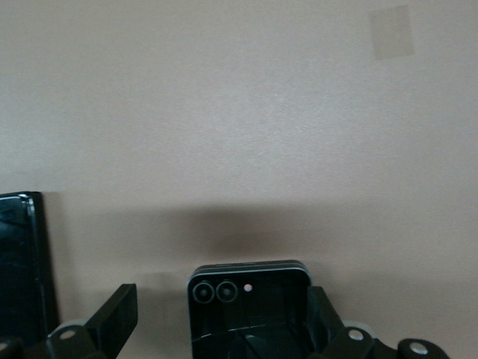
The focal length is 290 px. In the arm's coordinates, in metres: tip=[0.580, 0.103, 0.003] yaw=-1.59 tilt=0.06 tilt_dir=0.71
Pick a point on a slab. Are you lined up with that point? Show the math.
Slab: at (19, 262)
Spot straight below the gripper: (223, 292)
Gap right in the image ~ -0.120 m
Gap up in the image ~ 0.017 m
Image right, in the arm's axes = (cos(yaw), sin(yaw)) = (cos(-1.59), sin(-1.59)) = (-0.019, -1.000)
Image up, in the arm's axes = (-sin(yaw), cos(yaw)) = (1.000, -0.019)
Move = gap right * image right + gap up * image up = -0.120 * (-0.019, -1.000) + 0.017 * (1.000, -0.019) = (0.019, 0.120) m
Target = tip + move = (0.580, 0.103) + (0.019, 0.120) = (0.599, 0.223) m
Distance to move = sqrt(0.019**2 + 0.120**2) = 0.121 m
Lined up (within 0.02 m)? 0.121 >= 0.02, so no
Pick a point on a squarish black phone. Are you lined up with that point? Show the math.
Squarish black phone: at (249, 303)
Spot straight below the gripper: (223, 292)
Gap right in the image ~ 0.015 m
Gap up in the image ~ -0.006 m
Image right, in the arm's axes = (cos(yaw), sin(yaw)) = (cos(-1.59), sin(-1.59)) = (-0.019, -1.000)
Image up, in the arm's axes = (-sin(yaw), cos(yaw)) = (1.000, -0.019)
Move = gap right * image right + gap up * image up = 0.015 * (-0.019, -1.000) + (-0.006) * (1.000, -0.019) = (-0.006, -0.015) m
Target = tip + move = (0.580, 0.103) + (-0.006, -0.015) = (0.574, 0.088) m
Distance to move = sqrt((-0.006)**2 + (-0.015)**2) = 0.016 m
Lined up (within 0.02 m)? 0.016 < 0.02, so yes
